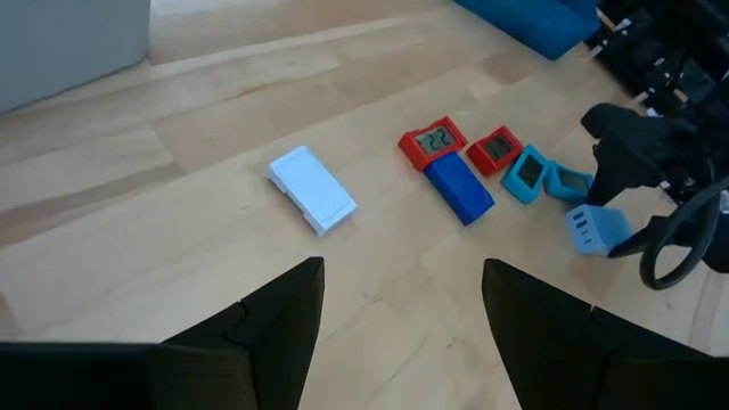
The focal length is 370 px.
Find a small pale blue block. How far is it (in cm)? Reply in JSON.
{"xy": [300, 174], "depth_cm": 26.7}
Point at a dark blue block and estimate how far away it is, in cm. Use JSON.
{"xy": [449, 174], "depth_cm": 32.8}
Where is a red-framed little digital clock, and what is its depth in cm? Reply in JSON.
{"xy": [428, 142], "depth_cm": 33.9}
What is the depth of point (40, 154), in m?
0.219
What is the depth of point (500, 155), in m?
0.372
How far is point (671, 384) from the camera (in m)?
0.047
